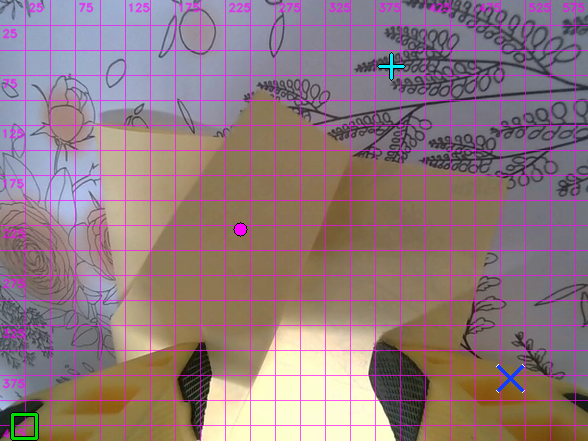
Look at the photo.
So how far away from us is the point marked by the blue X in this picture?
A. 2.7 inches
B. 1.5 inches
A
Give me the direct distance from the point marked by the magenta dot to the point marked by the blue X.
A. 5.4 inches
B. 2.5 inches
B
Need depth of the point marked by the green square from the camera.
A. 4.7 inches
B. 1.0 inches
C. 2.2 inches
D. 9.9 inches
C
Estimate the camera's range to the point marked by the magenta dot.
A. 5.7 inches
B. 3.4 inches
B
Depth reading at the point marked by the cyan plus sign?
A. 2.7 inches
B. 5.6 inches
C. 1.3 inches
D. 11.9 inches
A
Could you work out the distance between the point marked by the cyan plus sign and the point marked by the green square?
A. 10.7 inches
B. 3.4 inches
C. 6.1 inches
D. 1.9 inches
B
